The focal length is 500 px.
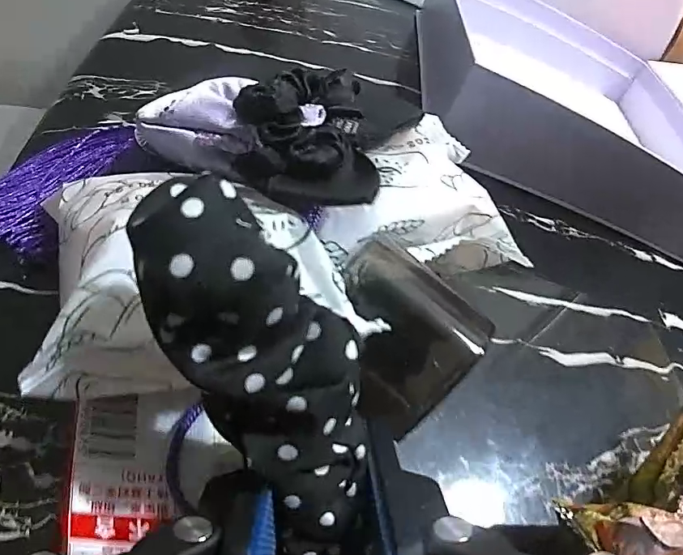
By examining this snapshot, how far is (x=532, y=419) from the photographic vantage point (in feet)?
0.597

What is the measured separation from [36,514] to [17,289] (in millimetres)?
82

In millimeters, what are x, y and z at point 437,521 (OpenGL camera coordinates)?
(16, -41, -76)

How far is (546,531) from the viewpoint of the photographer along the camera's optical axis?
0.154 metres

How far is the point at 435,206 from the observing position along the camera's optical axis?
0.537 feet

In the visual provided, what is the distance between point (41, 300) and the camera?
155 millimetres

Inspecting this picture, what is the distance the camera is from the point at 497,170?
251 millimetres

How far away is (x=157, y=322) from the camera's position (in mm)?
76

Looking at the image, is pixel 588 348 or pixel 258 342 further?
pixel 588 348

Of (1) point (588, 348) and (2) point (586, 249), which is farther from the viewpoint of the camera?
(2) point (586, 249)

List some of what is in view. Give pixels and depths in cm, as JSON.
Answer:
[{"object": "tabletop", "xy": [571, 342], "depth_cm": 21.3}]

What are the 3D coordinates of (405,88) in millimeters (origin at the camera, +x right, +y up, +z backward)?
(38, 112, -279)

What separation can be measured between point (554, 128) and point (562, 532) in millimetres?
186

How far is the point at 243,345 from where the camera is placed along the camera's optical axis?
0.079 m

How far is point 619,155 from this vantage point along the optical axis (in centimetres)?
23.6

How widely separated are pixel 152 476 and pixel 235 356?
75 millimetres

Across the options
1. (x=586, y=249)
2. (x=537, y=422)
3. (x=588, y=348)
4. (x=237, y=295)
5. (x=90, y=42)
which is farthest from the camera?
(x=90, y=42)

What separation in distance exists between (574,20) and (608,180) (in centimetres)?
22.2
